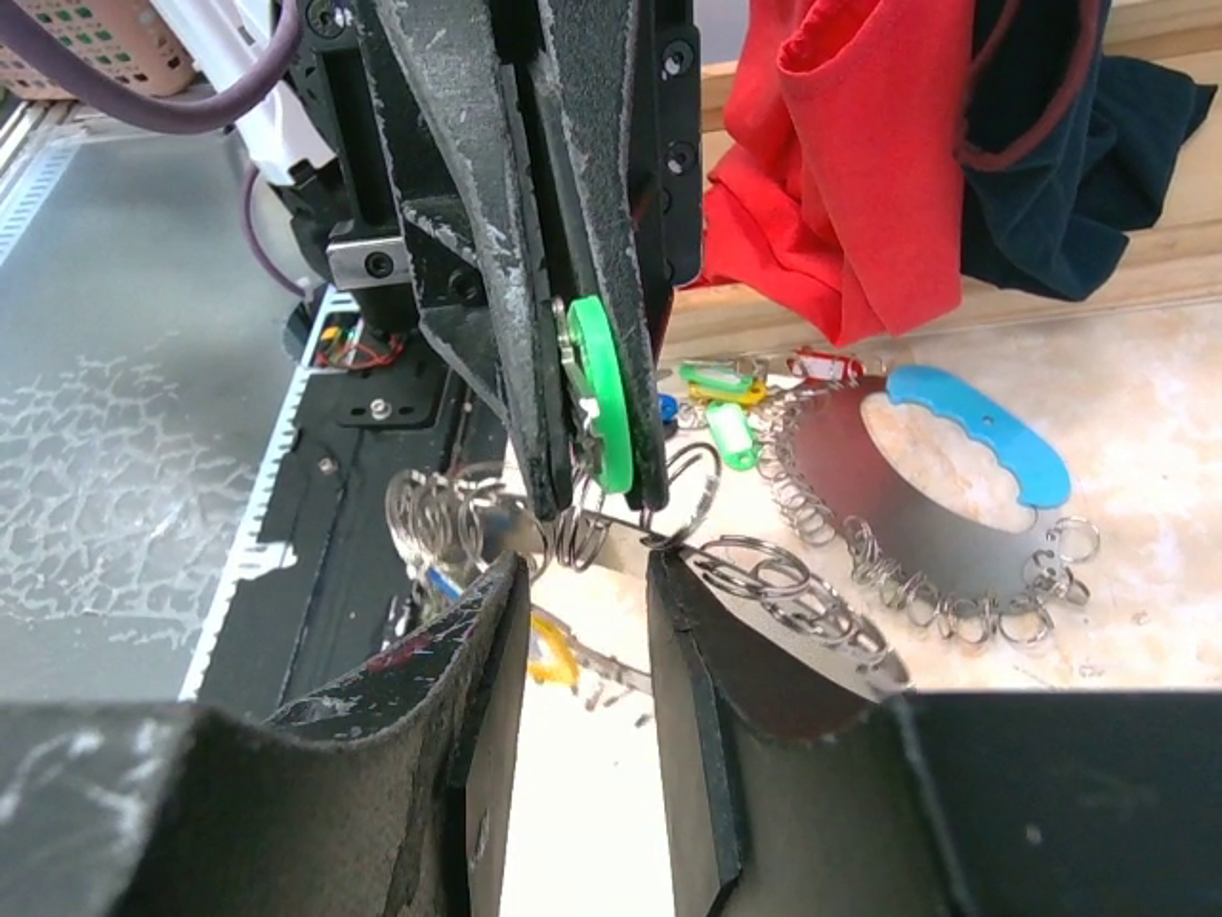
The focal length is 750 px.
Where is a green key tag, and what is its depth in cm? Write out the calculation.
Location: (728, 419)
Edge pixels: (721, 403), (744, 470)
Span in pixels = √((744 - 721)² + (470 - 403)²) = 71 px
Physical span ≈ 4.4 cm
Depth = focal length · physical span / span in pixels = 750 · 4.4 / 71 = 46.5 cm
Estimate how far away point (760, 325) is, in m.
0.452
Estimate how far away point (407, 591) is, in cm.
43.5
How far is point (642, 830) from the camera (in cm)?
35.1
